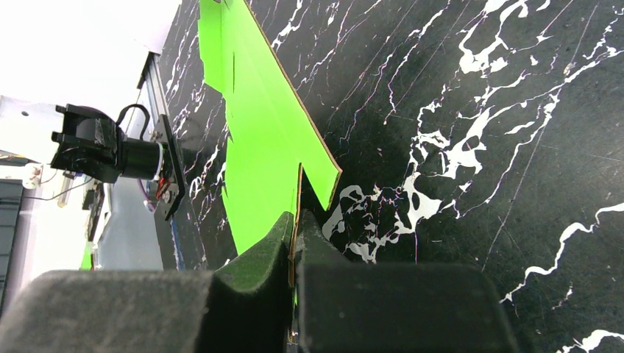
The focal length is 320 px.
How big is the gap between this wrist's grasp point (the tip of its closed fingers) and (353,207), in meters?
0.077

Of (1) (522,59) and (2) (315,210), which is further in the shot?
(2) (315,210)

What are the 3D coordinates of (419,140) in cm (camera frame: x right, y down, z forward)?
(6.3, -2.3, 18.8)

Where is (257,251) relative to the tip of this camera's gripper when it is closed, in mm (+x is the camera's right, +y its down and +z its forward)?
(-8, 3, -56)

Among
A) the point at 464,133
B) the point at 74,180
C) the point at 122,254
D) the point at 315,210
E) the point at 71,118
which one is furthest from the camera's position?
the point at 74,180

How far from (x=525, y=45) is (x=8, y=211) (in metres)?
2.937

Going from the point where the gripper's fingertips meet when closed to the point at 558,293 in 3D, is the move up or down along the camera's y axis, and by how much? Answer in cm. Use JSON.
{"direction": "down", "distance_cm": 2.9}

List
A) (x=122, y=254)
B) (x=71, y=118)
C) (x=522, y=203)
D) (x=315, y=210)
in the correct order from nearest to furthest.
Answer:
(x=522, y=203)
(x=315, y=210)
(x=71, y=118)
(x=122, y=254)

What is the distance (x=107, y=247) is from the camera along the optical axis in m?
0.777

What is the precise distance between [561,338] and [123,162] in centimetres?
50.7

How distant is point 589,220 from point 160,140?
0.565 meters

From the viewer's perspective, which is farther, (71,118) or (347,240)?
(71,118)

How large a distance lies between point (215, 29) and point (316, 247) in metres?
0.206

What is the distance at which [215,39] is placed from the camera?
9.51 inches

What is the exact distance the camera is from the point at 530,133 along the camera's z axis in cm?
14.6

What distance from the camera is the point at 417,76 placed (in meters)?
0.194

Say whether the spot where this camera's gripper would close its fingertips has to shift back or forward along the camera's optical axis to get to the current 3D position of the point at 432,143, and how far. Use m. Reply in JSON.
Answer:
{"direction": "forward", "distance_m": 0.032}

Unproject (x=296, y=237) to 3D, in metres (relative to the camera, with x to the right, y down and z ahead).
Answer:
(-0.006, 0.019, 0.108)

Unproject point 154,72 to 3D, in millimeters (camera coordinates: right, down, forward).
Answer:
(-330, -224, 660)

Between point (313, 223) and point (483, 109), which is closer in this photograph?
point (313, 223)

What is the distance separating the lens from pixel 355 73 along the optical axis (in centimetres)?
23.3

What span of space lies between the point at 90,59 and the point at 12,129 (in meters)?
0.351

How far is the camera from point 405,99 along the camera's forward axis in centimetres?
19.9

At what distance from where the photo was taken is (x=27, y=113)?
376mm

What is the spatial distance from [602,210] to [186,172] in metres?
0.440

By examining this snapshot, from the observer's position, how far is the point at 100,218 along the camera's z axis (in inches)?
32.70

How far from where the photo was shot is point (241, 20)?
7.03 inches
